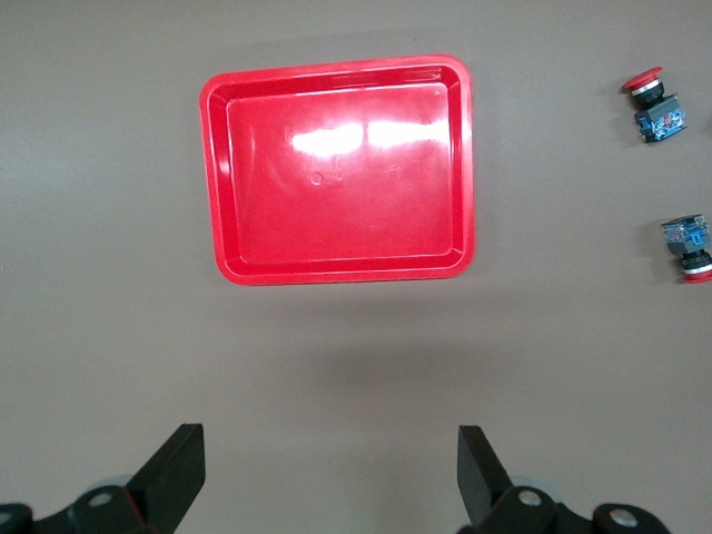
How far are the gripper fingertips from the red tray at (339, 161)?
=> My estimate: 43.9 centimeters.
